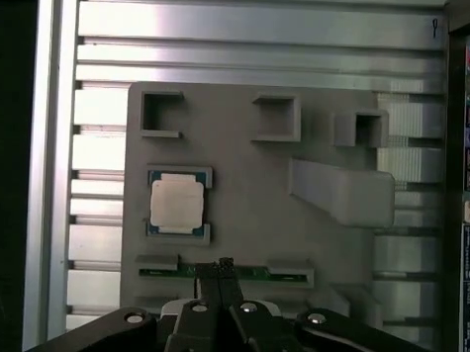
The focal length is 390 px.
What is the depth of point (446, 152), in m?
0.331
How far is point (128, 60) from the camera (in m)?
0.351
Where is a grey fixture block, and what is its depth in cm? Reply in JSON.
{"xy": [357, 197], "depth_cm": 20.1}
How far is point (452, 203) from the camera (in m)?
0.330
